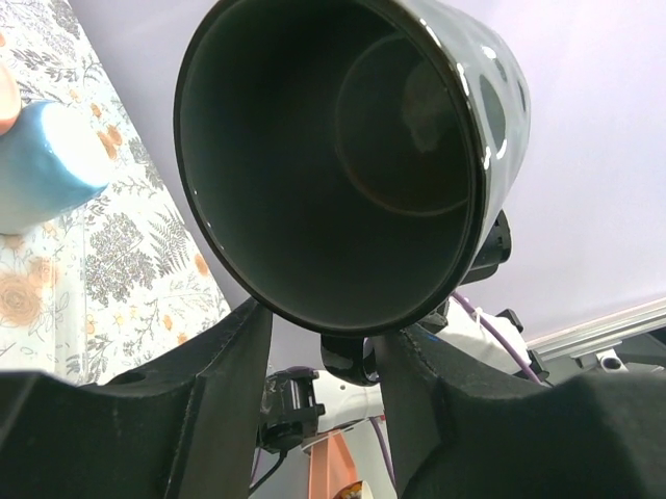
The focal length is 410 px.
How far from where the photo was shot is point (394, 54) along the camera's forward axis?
135mm

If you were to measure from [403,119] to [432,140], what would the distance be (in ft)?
0.046

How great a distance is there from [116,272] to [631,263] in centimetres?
88.0

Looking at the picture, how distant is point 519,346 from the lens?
0.470m

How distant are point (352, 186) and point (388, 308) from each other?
0.208 feet

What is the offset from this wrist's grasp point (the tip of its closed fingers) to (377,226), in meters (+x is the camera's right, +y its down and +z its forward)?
(0.021, -0.028, 0.005)

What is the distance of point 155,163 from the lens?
69.1 centimetres

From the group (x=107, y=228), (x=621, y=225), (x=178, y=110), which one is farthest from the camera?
(x=621, y=225)

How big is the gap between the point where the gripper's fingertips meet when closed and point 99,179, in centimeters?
28.1

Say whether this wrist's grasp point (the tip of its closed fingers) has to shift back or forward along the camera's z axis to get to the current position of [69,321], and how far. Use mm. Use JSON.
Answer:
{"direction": "forward", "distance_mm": 226}

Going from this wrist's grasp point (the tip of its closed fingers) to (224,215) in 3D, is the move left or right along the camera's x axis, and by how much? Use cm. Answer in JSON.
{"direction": "left", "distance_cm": 3.0}

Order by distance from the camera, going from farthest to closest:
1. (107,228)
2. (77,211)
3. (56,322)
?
(107,228) > (77,211) > (56,322)

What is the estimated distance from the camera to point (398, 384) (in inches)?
3.70

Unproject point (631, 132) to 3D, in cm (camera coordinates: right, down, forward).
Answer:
(51.6, -20.4, 67.9)

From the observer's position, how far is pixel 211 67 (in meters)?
0.114

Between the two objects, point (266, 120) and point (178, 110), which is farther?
point (266, 120)

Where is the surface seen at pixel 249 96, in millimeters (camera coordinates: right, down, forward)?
(-24, -50, 131)

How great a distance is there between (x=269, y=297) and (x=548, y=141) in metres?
0.722

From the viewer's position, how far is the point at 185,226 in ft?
2.273

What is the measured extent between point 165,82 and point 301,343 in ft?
1.775

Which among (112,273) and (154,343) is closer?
(112,273)

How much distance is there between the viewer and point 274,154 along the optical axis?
144 millimetres

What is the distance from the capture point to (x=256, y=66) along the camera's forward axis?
12.5 cm

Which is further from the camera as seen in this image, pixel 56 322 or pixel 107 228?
pixel 107 228

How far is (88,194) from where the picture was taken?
33.4 centimetres

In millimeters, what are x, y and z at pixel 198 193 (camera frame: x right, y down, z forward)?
(-38, -18, 121)

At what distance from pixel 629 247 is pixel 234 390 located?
35.27 inches
